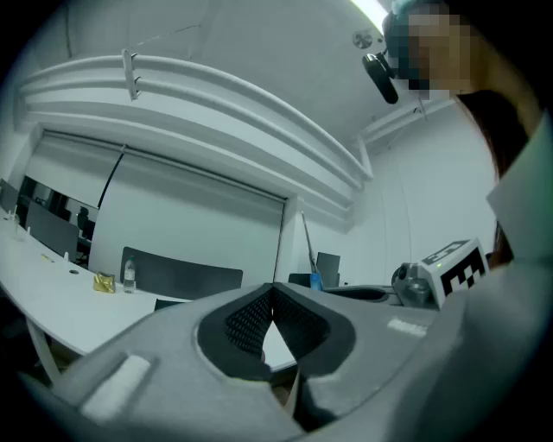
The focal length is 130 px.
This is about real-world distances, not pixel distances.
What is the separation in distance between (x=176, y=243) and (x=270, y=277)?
3.065ft

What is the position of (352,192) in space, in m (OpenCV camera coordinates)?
(1.228, -0.427, 1.878)

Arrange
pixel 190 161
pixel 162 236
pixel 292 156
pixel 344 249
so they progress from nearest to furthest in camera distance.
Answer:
pixel 162 236 < pixel 190 161 < pixel 292 156 < pixel 344 249

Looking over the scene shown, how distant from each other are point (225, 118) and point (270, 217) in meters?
1.076

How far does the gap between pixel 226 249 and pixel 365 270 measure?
5.732 feet

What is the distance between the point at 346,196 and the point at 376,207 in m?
0.463

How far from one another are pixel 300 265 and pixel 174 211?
1.294m

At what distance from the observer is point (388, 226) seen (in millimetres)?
1411

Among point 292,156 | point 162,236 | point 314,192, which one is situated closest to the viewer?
point 162,236

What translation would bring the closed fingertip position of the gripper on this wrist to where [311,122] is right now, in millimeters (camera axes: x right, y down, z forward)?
(259, -766, 692)

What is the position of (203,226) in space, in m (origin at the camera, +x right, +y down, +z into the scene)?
(-0.620, 0.060, 1.050)

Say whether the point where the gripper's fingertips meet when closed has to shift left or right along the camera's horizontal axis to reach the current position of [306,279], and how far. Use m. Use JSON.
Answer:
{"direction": "right", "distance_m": 0.297}

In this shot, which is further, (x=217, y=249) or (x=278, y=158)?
(x=278, y=158)

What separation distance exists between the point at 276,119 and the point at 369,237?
6.406ft

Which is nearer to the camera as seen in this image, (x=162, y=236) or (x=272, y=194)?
(x=162, y=236)

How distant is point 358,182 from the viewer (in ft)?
4.789

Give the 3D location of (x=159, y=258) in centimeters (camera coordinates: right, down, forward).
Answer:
(-71.6, 24.2, 63.5)

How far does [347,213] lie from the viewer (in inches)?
75.80

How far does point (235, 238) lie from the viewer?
46.32 inches

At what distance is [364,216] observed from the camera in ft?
5.607

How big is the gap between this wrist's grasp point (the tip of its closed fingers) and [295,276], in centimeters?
113.4

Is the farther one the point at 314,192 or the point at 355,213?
the point at 355,213

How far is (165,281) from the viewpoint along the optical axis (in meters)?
0.630

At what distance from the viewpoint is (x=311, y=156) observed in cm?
110.6

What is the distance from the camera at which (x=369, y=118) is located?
1348 mm

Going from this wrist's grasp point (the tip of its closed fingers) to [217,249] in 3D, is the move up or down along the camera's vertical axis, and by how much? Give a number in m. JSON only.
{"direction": "down", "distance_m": 0.206}

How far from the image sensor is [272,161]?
1250 mm
